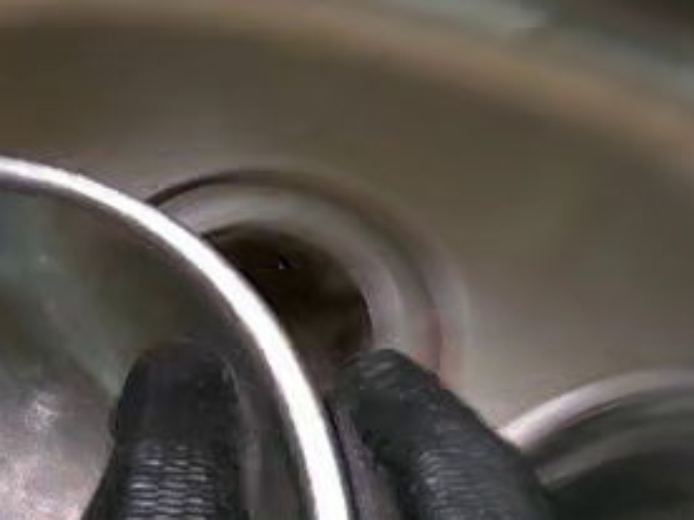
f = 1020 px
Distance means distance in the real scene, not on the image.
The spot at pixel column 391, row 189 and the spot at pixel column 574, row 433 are 109 millimeters apart.
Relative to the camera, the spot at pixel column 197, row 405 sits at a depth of 83 millimeters.
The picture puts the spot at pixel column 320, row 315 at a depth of 304 millimeters.
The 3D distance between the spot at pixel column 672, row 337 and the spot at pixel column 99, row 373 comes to 199 millimeters.
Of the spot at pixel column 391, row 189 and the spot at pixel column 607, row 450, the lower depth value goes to the spot at pixel column 607, row 450.
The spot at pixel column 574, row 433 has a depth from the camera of 245 millimeters.
